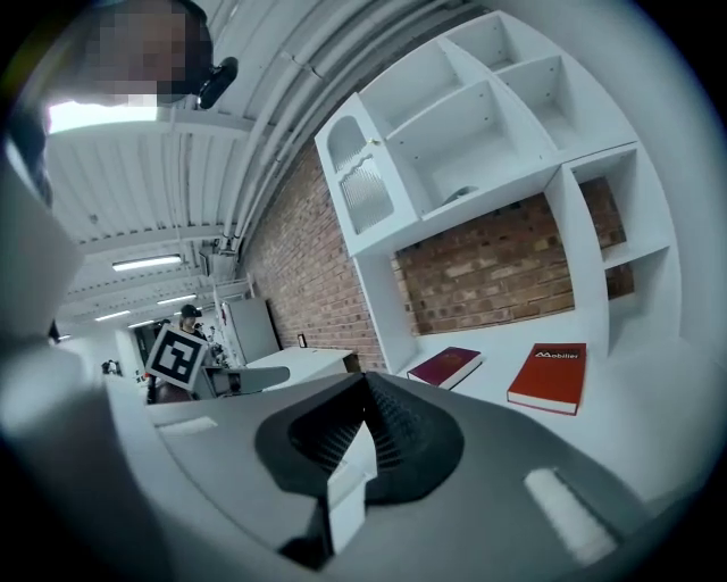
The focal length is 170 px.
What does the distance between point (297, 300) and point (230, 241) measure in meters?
1.834

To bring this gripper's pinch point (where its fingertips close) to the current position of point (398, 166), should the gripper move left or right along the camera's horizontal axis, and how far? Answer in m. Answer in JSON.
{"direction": "right", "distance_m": 0.111}

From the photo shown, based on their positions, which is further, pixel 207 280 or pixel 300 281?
pixel 207 280

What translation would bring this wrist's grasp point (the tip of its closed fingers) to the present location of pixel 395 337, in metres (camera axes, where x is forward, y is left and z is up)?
(0.596, -0.137, -0.152)

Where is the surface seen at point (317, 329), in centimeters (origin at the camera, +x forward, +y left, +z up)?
(149.3, 43.1, -36.6)

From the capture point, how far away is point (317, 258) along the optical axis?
130.1 centimetres

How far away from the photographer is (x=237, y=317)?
1.832 meters

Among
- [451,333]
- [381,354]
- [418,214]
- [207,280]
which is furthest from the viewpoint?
[207,280]

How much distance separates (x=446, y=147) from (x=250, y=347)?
254.6 centimetres

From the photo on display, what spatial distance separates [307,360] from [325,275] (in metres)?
0.684

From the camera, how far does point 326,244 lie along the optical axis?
1.202 meters

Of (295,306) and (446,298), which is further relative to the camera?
(295,306)

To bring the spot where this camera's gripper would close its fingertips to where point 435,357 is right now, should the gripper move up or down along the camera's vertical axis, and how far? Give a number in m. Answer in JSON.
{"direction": "down", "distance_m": 0.205}

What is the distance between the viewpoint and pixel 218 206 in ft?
5.971

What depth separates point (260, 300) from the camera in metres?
2.113

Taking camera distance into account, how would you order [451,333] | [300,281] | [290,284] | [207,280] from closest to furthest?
[451,333]
[300,281]
[290,284]
[207,280]

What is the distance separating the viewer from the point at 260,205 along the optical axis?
5.973 feet

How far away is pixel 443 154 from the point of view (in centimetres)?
54.6

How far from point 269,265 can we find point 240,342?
103.0cm

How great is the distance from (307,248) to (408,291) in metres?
0.938

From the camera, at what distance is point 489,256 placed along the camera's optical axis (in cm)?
58.8

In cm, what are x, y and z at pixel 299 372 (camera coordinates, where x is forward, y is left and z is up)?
(102.7, 43.5, -55.4)

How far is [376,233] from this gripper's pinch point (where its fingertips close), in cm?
49.7

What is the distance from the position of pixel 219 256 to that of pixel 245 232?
936 mm

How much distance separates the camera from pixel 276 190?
5.280 ft

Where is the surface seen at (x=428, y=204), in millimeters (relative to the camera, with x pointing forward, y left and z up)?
(591, -242, 322)
